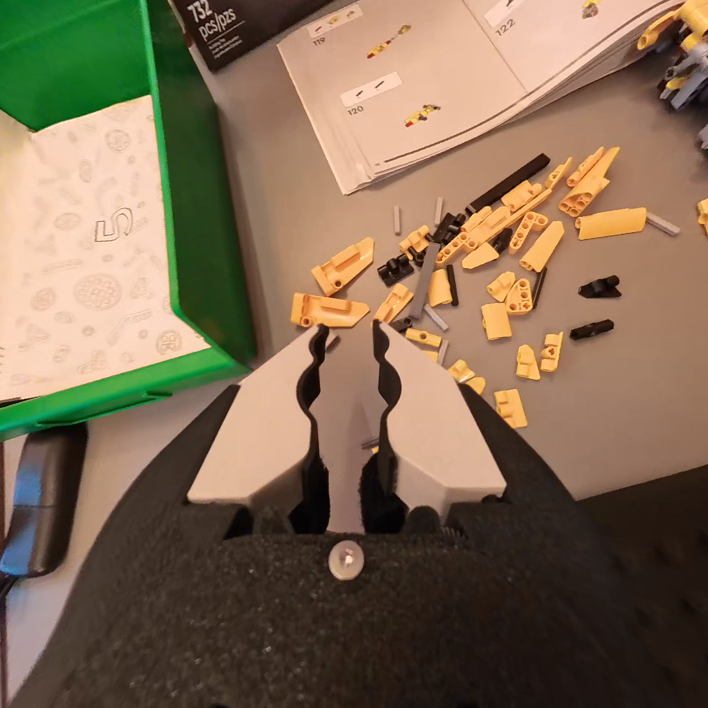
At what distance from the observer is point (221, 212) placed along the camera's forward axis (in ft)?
0.731

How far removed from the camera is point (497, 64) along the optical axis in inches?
9.39

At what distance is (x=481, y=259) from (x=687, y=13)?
185 mm

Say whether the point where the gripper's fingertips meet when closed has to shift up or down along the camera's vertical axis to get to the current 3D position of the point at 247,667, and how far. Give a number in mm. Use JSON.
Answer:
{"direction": "down", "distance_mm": 56}

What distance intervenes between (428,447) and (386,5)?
1.318 ft

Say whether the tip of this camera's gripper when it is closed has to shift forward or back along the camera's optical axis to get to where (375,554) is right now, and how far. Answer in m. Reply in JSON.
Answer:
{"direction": "back", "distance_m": 0.102}

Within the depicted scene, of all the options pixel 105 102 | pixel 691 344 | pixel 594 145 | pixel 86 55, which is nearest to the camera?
pixel 691 344

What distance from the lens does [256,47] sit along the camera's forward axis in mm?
295

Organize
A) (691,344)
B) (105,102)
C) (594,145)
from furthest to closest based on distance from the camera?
(105,102) → (594,145) → (691,344)

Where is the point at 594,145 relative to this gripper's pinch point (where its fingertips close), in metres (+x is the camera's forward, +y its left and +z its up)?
(0.069, -0.180, 0.141)

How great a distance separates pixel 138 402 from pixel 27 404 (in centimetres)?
6.4

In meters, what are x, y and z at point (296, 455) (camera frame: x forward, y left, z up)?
(0.072, 0.014, -0.025)

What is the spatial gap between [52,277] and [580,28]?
0.433 metres

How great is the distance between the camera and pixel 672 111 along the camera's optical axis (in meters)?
0.217

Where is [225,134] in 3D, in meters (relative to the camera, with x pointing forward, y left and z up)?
(0.279, 0.121, 0.206)

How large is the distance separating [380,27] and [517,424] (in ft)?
1.192

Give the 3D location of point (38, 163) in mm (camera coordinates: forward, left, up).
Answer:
(256, 272, 165)

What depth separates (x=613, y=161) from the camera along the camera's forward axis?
218 millimetres

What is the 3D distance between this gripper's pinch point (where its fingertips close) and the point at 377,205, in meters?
0.138

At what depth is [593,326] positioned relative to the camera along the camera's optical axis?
0.621 feet

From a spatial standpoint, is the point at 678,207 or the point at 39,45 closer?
the point at 678,207

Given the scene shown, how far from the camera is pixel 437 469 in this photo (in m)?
0.069

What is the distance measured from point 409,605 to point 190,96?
1.009 feet

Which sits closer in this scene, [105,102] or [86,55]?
[86,55]

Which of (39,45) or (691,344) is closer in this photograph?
(691,344)

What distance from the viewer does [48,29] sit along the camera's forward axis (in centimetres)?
22.5

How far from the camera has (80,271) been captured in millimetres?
231
